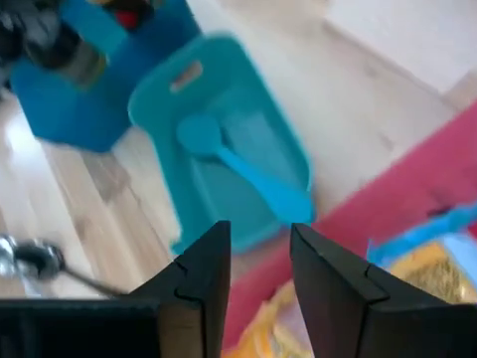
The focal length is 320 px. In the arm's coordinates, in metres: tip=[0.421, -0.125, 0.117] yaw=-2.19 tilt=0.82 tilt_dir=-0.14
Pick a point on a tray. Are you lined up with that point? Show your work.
Tray: at (470, 149)
Spot straight below the gripper: (330, 265)
Error right in the image ≈ 0.083 m
Error up in the image ≈ 0.052 m
Image right, in the arm's axes = (cos(yaw), sin(yaw)) = (cos(-2.19), sin(-2.19)) = (-0.580, -0.814)
Image up, in the arm's axes = (-sin(yaw), cos(yaw)) = (0.814, -0.580)
Move = error right × image right + error up × image up = 0.083 × (-0.580, -0.814) + 0.052 × (0.814, -0.580) = (-0.006, -0.098) m
Target = tip + move = (0.421, -0.125) + (-0.006, -0.098) = (0.415, -0.223) m
Distance to move = √((-0.006)² + (-0.098)²) = 0.098 m
Lined up (within 0.02 m)? 0.098 ≥ 0.02, so no
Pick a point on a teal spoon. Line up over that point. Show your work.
Teal spoon: at (241, 163)
Spot straight below the gripper: (330, 265)
Error right in the image ≈ -0.044 m
Error up in the image ≈ 0.065 m
Image right, in the arm's axes = (cos(yaw), sin(yaw)) = (cos(-2.19), sin(-2.19)) = (-0.580, -0.814)
Image up, in the arm's axes = (-sin(yaw), cos(yaw)) = (0.814, -0.580)
Move = error right × image right + error up × image up = -0.044 × (-0.580, -0.814) + 0.065 × (0.814, -0.580) = (0.078, -0.002) m
Target = tip + move = (0.421, -0.125) + (0.078, -0.002) = (0.499, -0.127) m
Distance to move = √(0.078² + (-0.002)²) = 0.078 m
Lined up already (within 0.02 m)? 0.078 ≥ 0.02, so no
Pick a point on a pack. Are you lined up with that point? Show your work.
Pack: at (470, 260)
Spot straight below the gripper: (330, 265)
Error right in the image ≈ 0.070 m
Error up in the image ≈ -0.004 m
Image right, in the arm's axes = (cos(yaw), sin(yaw)) = (cos(-2.19), sin(-2.19)) = (-0.580, -0.814)
Image up, in the arm's axes = (-sin(yaw), cos(yaw)) = (0.814, -0.580)
Move = error right × image right + error up × image up = 0.070 × (-0.580, -0.814) + (-0.004) × (0.814, -0.580) = (-0.044, -0.055) m
Target = tip + move = (0.421, -0.125) + (-0.044, -0.055) = (0.377, -0.180) m
Distance to move = √((-0.044)² + (-0.055)²) = 0.070 m
Lined up (within 0.02 m)? 0.070 ≥ 0.02, so no
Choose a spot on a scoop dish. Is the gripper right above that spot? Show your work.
Scoop dish: at (237, 214)
Spot straight below the gripper: (330, 265)
Error right in the image ≈ -0.067 m
Error up in the image ≈ 0.041 m
Image right, in the arm's axes = (cos(yaw), sin(yaw)) = (cos(-2.19), sin(-2.19)) = (-0.580, -0.814)
Image up, in the arm's axes = (-sin(yaw), cos(yaw)) = (0.814, -0.580)
Move = error right × image right + error up × image up = -0.067 × (-0.580, -0.814) + 0.041 × (0.814, -0.580) = (0.072, 0.031) m
Target = tip + move = (0.421, -0.125) + (0.072, 0.031) = (0.493, -0.094) m
Distance to move = √(0.072² + 0.031²) = 0.078 m
Lined up (within 0.02 m)? 0.078 ≥ 0.02, so no
